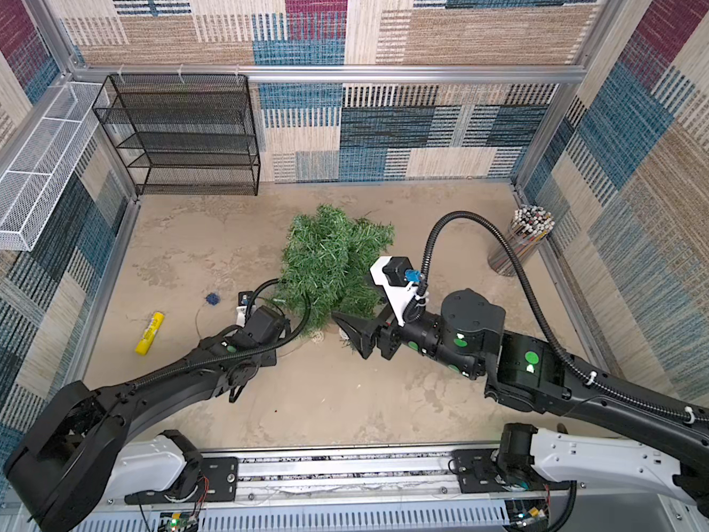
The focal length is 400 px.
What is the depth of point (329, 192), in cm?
122.1
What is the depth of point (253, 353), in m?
0.667
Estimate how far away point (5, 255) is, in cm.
75.6
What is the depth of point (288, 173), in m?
1.245
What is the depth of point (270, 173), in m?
1.244
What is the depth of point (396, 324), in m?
0.545
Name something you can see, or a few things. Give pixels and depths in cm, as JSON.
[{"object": "small green christmas tree", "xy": [329, 253], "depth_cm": 64.1}, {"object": "aluminium base rail", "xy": [268, 492], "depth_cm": 73.9}, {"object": "black wire shelf rack", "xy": [173, 134], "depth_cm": 113.1}, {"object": "cup of coloured pencils", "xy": [526, 228], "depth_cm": 89.7}, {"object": "white wire mesh basket", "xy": [12, 219], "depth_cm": 70.9}]
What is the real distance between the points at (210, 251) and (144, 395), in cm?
61.6
